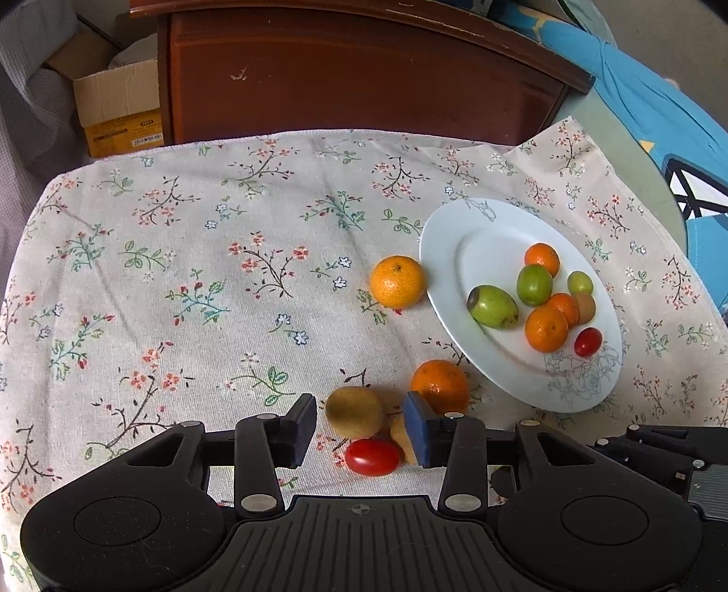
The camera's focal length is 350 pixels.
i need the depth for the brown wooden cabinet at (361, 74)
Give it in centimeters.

It's 27.9 cm away.

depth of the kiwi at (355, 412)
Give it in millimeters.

Roughly 159 mm from the viewpoint.

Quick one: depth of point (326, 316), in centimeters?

It's 21.0 cm away.

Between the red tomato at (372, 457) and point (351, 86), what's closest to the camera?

The red tomato at (372, 457), I think.

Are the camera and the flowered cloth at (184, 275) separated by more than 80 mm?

Yes

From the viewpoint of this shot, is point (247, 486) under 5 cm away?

No

